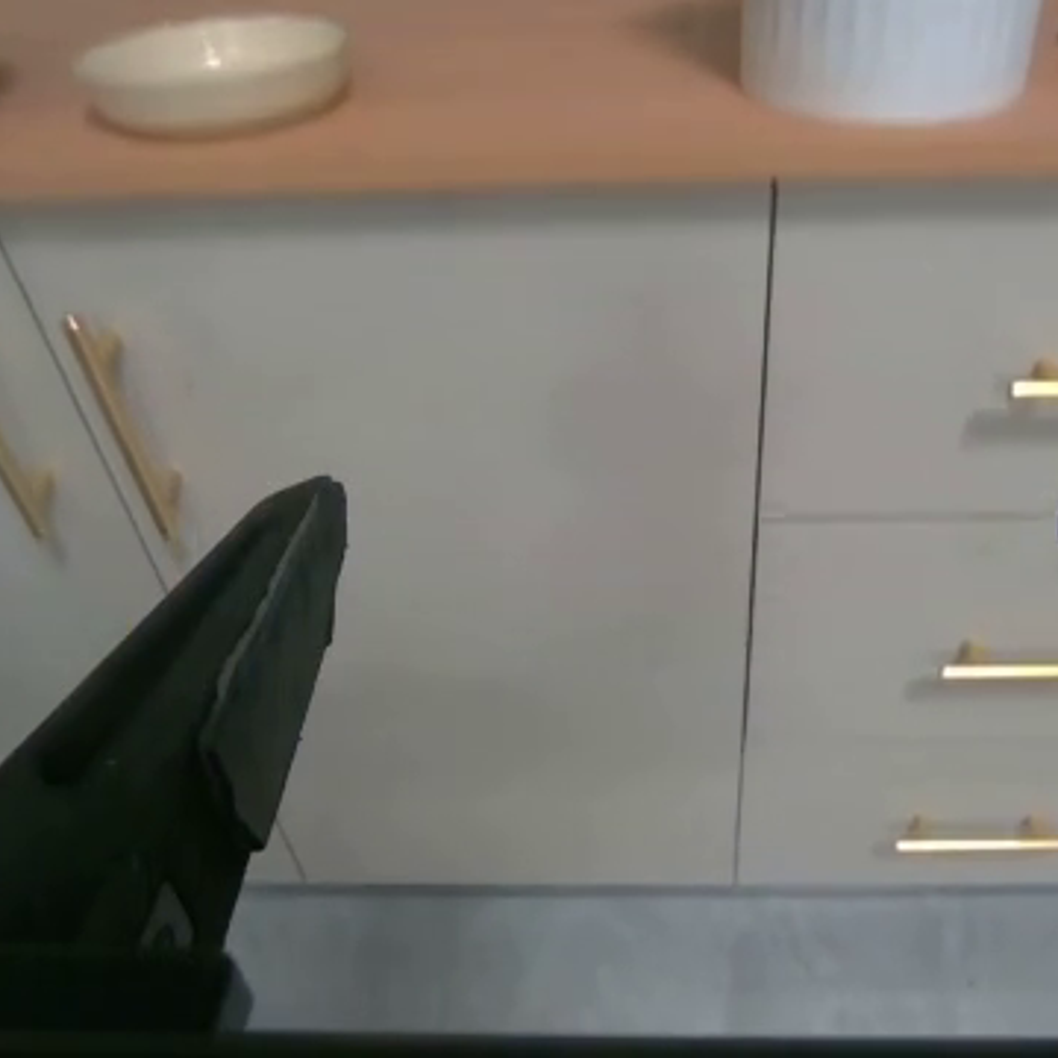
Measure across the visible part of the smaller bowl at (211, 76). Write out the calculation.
True size ≈ 11.2 cm
Opposite edges: (90, 89), (345, 63)
Size in pixels = √((345 − 90)² + (89 − 63)²) = 256 px
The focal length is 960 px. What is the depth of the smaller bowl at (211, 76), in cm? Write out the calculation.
Depth = focal length × true size / size in pixels = 960 × 11.2 / 256 = 42.0 cm
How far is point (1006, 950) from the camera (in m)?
0.856
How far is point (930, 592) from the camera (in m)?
0.592
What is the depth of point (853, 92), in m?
0.411
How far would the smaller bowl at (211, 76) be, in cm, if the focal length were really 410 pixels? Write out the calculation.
Depth = focal length × true size / size in pixels = 410 × 11.2 / 256 = 17.9 cm
